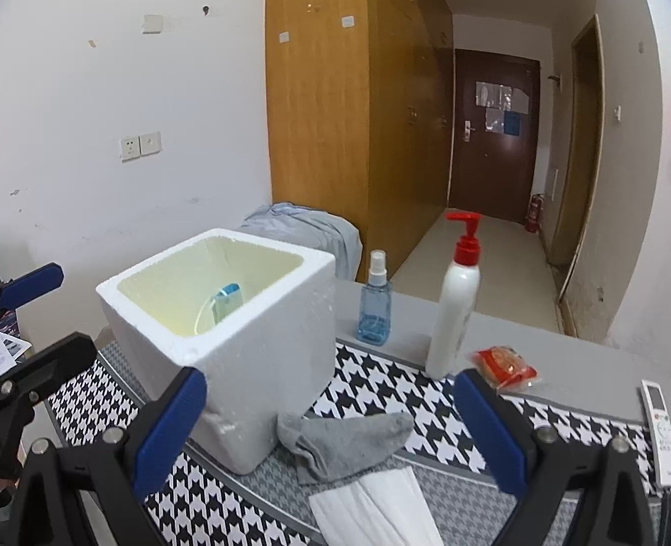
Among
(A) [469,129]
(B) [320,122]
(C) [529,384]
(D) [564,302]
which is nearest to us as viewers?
(C) [529,384]

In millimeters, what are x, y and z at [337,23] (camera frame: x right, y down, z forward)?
(16, -1156, 1054)

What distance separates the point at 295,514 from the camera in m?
0.20

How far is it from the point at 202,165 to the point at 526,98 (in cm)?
342.9

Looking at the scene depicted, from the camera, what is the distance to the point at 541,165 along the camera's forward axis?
279.2cm

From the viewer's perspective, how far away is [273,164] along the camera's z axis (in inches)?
62.63

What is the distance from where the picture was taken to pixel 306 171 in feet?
4.96

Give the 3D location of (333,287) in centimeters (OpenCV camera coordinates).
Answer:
(-0.2, 1.4, 29.0)

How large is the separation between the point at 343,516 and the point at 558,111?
11.642 ft

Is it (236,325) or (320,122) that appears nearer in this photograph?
(236,325)

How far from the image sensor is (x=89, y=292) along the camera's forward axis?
85.8 centimetres

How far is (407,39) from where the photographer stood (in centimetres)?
141.9

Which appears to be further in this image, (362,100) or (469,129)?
(469,129)

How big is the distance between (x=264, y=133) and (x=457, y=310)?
59.67 inches

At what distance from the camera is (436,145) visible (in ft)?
8.29

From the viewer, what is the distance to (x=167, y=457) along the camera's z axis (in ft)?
0.22

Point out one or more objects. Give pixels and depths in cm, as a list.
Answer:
- worktop [572,367]: 33.0 cm
- houndstooth mat [96,412]: 27.0 cm
- blue spray bottle [374,300]: 38.2 cm
- white pump bottle [455,303]: 29.5 cm
- grey sock [344,442]: 26.0 cm
- folded white cloth [378,526]: 18.3 cm

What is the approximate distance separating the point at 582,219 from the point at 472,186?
1.65 metres
